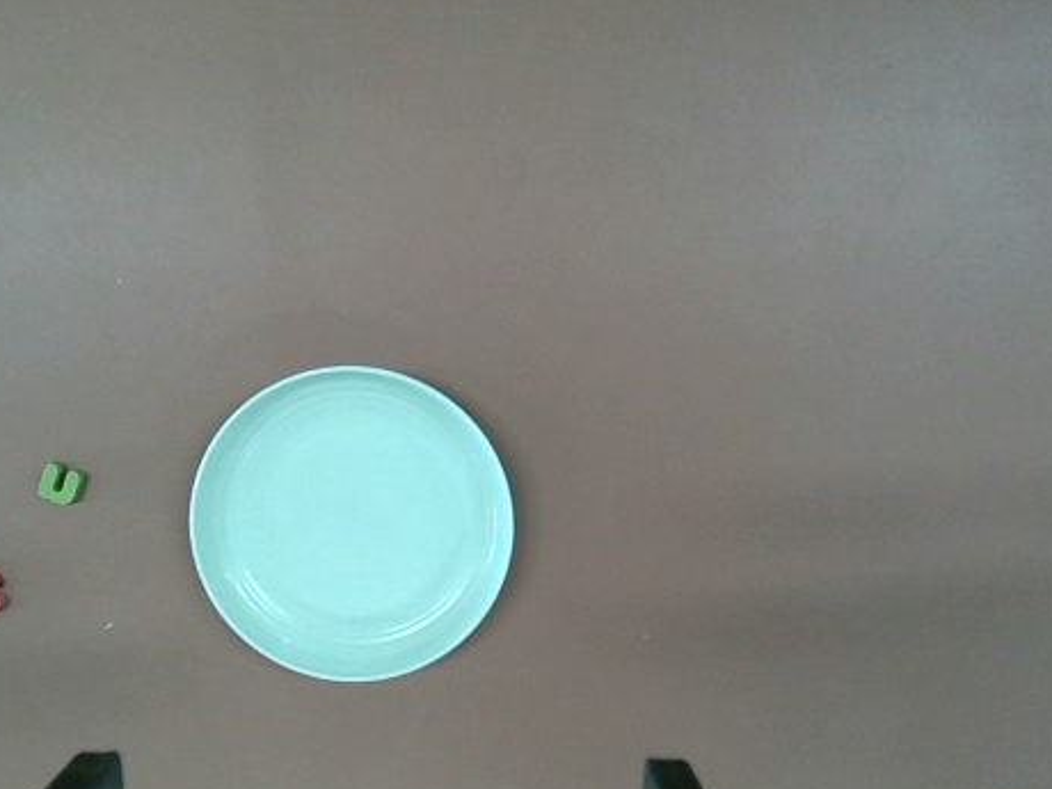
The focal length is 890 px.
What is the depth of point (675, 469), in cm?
55.8
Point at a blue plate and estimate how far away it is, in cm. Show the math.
Position in the image: (348, 504)
Edges: (238, 411), (464, 637)
Size in the image = sqrt((464 - 238)^2 + (637 - 411)^2) = 320 px
Real size ≈ 19.8 cm
Distance from the camera = focal length * real size / size in the image = 890 * 19.8 / 320 = 55.1 cm
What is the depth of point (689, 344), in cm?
54.5
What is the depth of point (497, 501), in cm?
54.5
